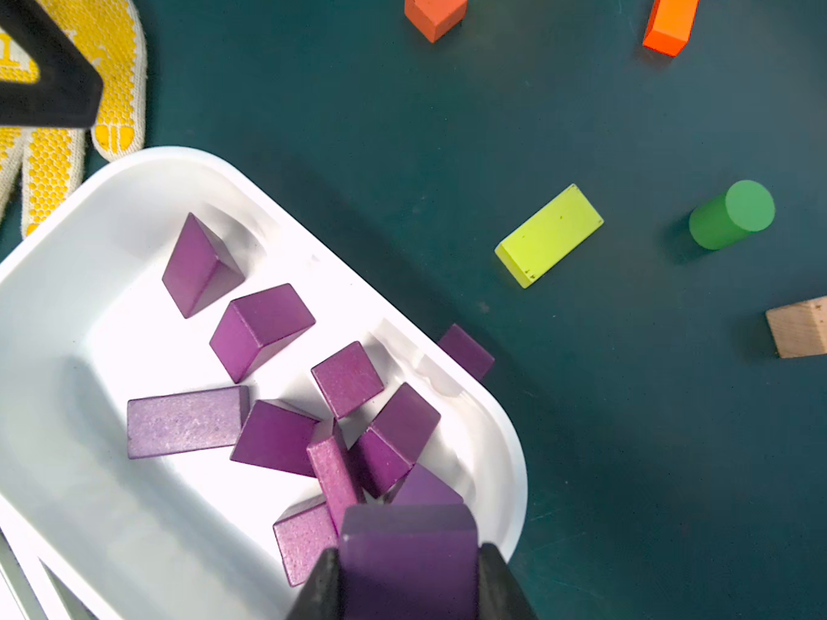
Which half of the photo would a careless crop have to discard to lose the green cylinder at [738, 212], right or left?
Right.
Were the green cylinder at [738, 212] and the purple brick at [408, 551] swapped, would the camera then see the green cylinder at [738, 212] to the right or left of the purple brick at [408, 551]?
Left.
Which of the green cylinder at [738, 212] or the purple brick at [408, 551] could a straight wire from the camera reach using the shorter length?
The purple brick.
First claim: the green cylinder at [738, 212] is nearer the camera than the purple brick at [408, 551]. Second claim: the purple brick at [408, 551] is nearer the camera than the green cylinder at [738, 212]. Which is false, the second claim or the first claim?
The first claim.
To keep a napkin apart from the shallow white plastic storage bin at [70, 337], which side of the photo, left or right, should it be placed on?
Right.
